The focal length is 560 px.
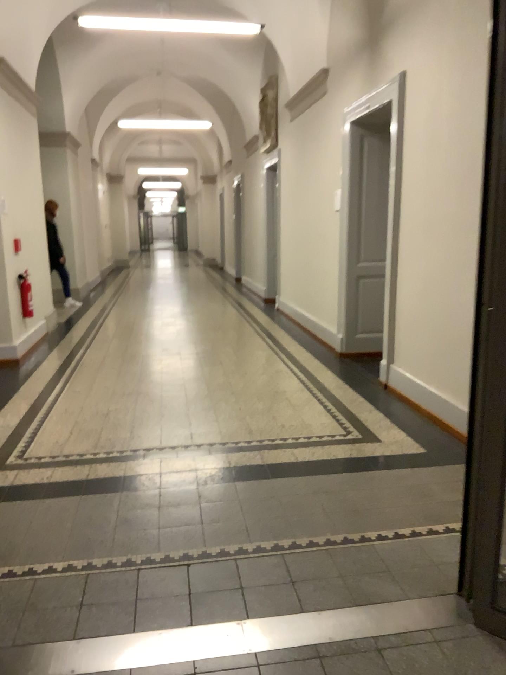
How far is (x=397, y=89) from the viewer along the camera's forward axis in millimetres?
4469

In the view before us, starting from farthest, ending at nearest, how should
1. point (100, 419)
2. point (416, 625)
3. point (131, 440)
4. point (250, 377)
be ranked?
point (250, 377)
point (100, 419)
point (131, 440)
point (416, 625)

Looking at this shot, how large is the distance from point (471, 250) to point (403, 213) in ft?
3.42

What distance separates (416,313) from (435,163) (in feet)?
3.61

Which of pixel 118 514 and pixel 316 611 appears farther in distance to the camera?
pixel 118 514

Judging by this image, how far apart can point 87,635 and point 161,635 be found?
0.25 m

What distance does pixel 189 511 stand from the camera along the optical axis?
271 cm

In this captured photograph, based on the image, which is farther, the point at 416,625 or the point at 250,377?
the point at 250,377

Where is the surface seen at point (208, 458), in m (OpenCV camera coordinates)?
(-0.26, 0.76, 3.32)

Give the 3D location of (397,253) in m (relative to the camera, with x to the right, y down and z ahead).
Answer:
(1.15, -0.61, 4.45)

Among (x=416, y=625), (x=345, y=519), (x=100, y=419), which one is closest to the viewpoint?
(x=416, y=625)

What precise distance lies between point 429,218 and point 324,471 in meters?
2.00

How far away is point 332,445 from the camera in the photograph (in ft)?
11.5

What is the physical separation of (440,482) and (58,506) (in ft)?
6.42

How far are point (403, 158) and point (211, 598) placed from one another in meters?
3.48

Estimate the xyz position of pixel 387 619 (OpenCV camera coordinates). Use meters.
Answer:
(0.47, 1.00, 1.96)

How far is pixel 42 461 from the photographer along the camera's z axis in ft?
10.8

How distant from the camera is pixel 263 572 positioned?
223cm

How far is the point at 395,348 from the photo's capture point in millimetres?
4656

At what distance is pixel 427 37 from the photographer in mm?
3982

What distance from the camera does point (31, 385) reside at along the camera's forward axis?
477 centimetres

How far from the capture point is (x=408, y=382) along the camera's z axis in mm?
4406

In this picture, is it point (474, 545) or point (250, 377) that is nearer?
point (474, 545)
